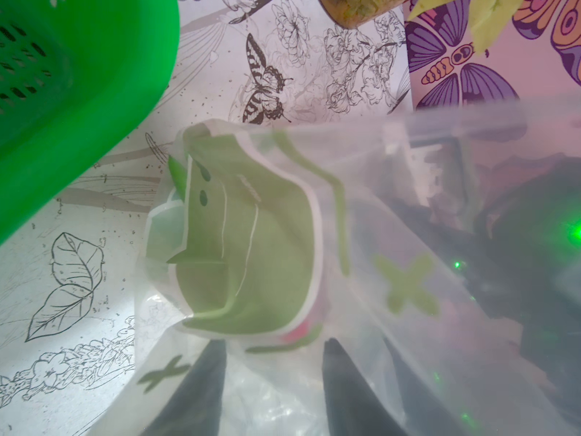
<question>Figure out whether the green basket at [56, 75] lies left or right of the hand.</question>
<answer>left</answer>
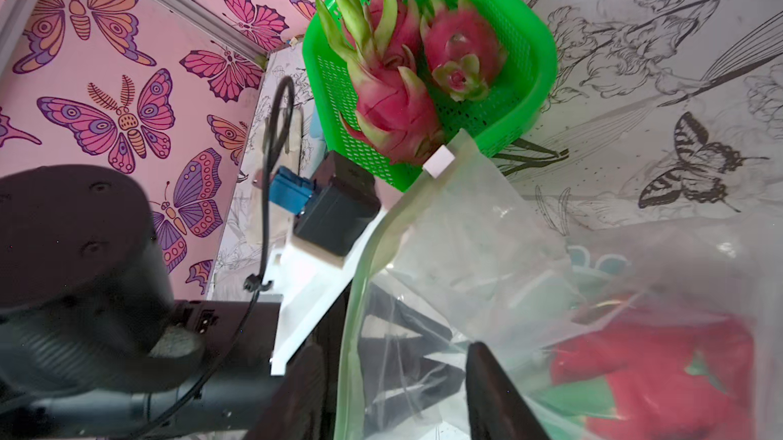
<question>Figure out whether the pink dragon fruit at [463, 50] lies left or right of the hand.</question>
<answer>right</answer>
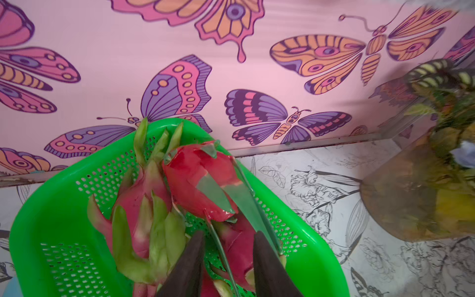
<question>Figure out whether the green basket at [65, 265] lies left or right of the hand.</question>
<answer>left</answer>
